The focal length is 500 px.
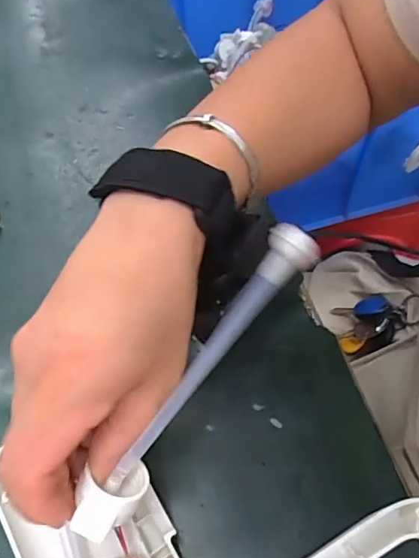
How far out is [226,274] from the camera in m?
0.219

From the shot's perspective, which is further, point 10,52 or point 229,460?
point 10,52

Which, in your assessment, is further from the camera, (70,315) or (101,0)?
(101,0)

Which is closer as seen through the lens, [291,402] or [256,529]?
[256,529]

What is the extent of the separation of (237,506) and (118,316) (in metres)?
0.151

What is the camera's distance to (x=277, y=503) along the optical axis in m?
0.267

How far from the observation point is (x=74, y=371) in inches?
6.31

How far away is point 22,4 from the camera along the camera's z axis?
50.7 centimetres

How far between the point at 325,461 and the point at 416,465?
0.128 m

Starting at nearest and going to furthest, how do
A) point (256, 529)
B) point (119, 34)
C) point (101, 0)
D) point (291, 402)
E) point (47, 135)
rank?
1. point (256, 529)
2. point (291, 402)
3. point (47, 135)
4. point (119, 34)
5. point (101, 0)

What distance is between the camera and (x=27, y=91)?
437 mm

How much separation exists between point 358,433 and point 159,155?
19.1 centimetres

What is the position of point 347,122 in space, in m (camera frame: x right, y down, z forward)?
(0.081, -0.092, 0.290)

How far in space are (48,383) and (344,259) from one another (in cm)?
44.4

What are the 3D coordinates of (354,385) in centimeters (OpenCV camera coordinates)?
(8.8, 6.5, 30.1)

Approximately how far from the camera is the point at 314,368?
30.2cm

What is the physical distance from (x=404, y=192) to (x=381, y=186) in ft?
0.192

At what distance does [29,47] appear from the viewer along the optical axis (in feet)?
1.536

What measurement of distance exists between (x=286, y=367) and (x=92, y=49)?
33.5 centimetres

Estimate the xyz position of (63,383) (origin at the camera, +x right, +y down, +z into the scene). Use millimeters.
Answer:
(-47, 34, 160)

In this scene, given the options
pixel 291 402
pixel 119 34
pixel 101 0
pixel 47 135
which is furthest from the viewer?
pixel 101 0

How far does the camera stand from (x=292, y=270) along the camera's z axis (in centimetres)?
19.1

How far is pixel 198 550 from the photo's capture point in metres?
0.253
